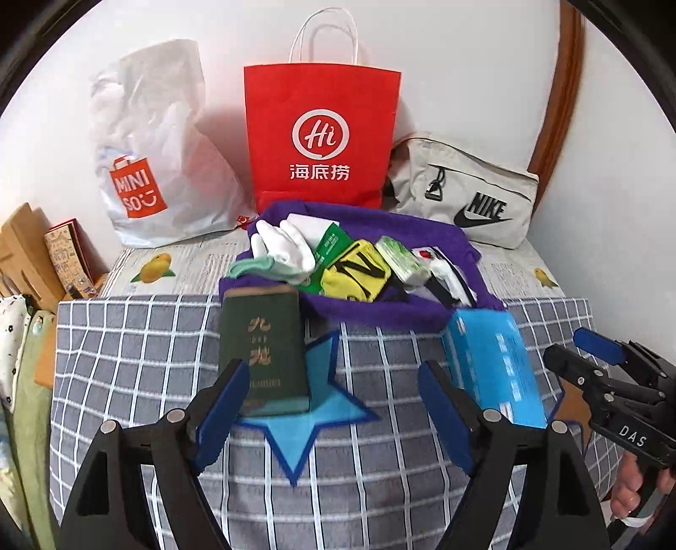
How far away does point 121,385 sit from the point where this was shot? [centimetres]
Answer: Roughly 22 centimetres.
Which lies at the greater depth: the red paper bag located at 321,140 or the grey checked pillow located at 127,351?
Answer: The red paper bag sits farther back.
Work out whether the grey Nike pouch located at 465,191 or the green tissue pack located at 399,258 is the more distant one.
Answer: That would be the grey Nike pouch.
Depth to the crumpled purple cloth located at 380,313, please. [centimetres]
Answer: The crumpled purple cloth located at 380,313 sits about 29 centimetres away.
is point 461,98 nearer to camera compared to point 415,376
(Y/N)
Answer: N
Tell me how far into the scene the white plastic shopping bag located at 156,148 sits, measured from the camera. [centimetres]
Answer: The depth is 24 centimetres.
